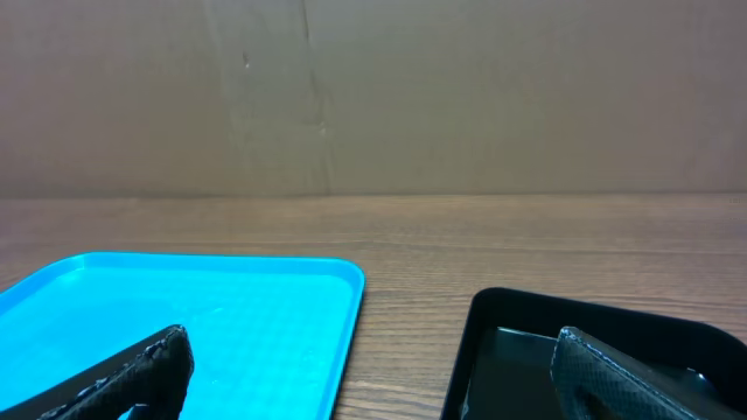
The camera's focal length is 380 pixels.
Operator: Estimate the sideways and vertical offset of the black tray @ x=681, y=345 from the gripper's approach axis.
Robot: 23.7cm to the right, 14.4cm down
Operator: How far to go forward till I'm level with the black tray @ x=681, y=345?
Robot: roughly 14.8cm
